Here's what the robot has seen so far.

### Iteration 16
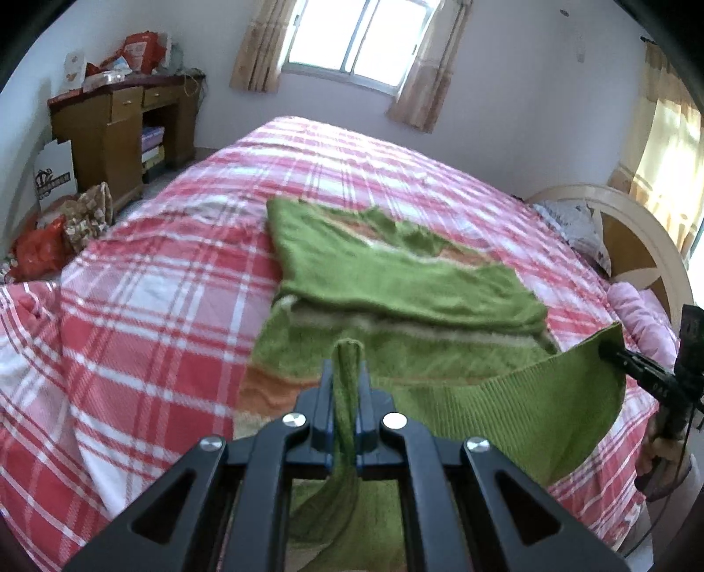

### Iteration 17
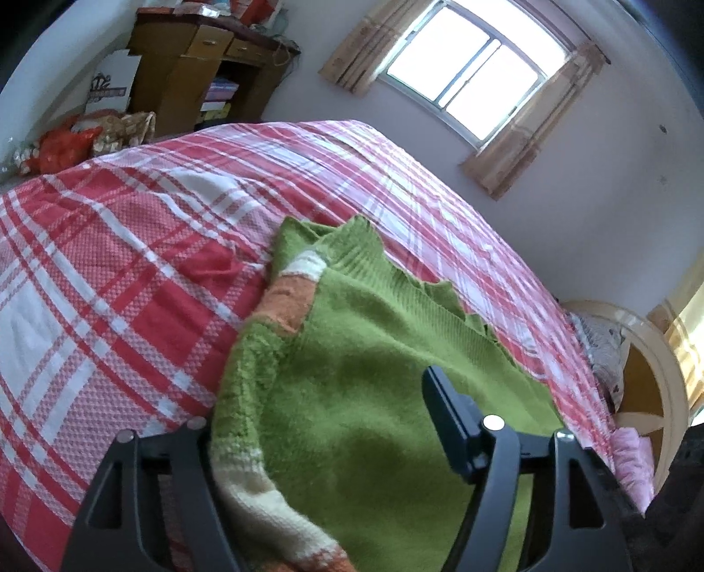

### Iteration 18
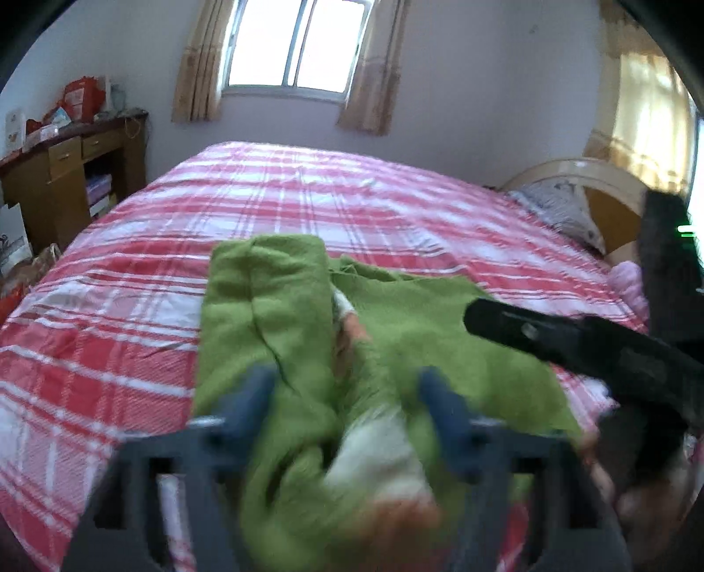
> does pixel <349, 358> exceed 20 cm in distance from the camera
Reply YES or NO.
NO
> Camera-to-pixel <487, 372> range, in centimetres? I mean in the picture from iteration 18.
21 cm
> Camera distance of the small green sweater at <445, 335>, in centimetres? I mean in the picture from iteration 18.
24 cm
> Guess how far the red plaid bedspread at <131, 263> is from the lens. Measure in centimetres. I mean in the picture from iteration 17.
11 cm
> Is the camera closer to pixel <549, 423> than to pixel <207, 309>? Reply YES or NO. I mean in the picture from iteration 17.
NO
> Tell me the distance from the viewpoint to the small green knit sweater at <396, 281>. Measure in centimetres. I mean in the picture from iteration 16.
29 cm
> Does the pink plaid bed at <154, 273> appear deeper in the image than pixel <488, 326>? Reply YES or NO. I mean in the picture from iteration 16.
NO
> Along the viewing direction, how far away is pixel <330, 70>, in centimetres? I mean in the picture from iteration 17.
139 cm
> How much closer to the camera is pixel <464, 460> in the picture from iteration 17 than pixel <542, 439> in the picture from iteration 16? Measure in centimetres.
8 cm
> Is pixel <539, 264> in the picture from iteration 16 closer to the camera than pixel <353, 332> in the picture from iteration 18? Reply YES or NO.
NO
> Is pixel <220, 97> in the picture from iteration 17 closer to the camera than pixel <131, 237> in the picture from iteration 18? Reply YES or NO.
NO
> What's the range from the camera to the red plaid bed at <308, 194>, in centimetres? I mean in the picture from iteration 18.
53 cm
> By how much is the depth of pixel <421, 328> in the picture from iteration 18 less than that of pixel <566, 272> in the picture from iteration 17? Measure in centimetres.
160 cm
